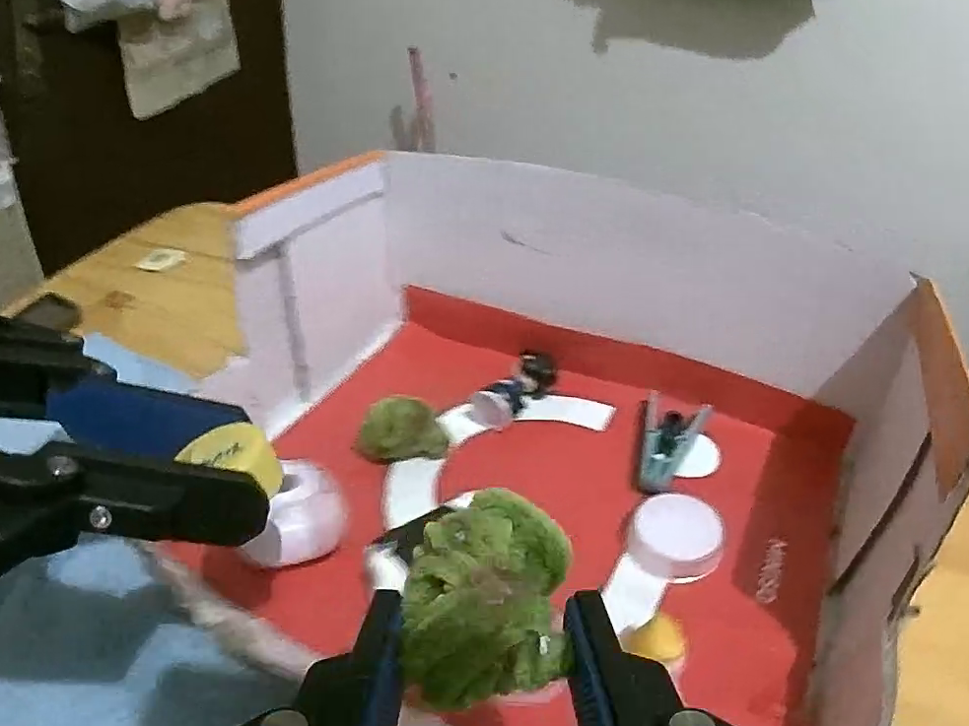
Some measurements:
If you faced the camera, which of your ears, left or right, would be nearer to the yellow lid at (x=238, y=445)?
right
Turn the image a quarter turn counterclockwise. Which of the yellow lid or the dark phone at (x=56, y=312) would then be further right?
the yellow lid
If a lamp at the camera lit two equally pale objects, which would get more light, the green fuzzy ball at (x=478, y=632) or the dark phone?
the green fuzzy ball
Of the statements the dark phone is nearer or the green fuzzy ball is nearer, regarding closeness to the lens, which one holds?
the green fuzzy ball is nearer
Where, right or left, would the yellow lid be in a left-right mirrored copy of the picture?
right
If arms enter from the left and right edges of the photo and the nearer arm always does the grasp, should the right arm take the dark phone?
no
